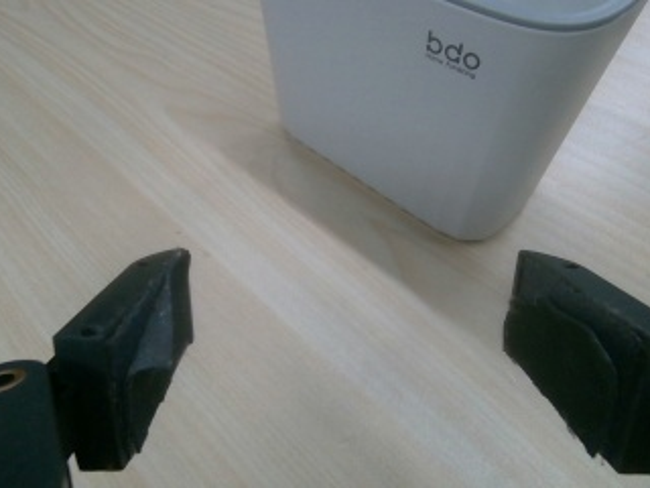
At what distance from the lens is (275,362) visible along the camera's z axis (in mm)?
190

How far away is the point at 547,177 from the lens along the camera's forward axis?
0.809ft

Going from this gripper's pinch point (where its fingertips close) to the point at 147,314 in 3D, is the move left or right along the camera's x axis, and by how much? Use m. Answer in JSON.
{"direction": "left", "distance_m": 0.035}

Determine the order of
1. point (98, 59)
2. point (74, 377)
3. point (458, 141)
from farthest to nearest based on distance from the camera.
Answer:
point (98, 59)
point (458, 141)
point (74, 377)

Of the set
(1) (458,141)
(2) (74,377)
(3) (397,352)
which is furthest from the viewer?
(3) (397,352)

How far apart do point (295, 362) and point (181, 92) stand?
19.9 cm

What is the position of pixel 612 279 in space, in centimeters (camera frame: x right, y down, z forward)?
(13.5, 1.7, 21.1)

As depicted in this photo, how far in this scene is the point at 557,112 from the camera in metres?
0.156

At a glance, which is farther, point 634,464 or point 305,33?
point 305,33

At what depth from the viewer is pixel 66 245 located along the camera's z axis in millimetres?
224

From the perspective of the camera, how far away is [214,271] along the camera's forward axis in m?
0.215

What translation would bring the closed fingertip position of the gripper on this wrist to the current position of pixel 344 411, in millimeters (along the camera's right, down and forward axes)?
(3, 59, 66)

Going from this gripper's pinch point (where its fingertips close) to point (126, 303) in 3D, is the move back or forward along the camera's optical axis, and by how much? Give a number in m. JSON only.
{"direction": "back", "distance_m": 0.040}

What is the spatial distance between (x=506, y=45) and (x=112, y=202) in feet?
0.671

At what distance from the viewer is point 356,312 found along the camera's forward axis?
0.202 meters

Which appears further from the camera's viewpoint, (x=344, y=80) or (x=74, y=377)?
(x=344, y=80)

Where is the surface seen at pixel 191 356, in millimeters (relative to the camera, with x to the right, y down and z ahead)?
(-58, 49, 191)

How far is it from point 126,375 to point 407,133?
0.152 metres

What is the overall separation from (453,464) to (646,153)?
8.23 inches

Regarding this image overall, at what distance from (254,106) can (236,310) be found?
14.1cm

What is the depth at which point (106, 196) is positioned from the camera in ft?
0.791

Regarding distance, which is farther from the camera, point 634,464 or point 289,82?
point 289,82

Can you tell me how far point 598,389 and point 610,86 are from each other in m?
0.284

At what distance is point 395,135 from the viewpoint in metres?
0.193

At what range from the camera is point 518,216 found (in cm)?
23.2

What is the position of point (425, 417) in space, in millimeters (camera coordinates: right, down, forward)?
(40, 70, 177)

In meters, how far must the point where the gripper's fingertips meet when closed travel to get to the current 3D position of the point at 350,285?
0.099
